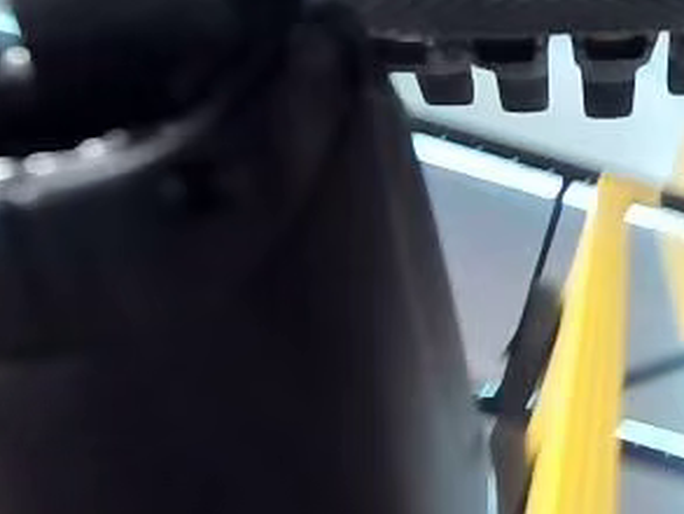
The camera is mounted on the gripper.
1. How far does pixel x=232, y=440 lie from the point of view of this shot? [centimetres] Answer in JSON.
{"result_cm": 6.3}
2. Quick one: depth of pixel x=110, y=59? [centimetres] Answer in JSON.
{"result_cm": 6.3}
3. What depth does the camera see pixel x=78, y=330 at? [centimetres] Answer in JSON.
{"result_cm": 5.7}
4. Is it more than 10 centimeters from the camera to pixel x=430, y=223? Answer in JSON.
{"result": false}
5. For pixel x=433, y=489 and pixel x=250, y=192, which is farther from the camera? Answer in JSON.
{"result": "pixel x=433, y=489"}
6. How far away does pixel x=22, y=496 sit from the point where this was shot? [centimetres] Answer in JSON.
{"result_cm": 6.6}
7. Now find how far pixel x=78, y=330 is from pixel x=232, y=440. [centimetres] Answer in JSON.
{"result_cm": 1.5}
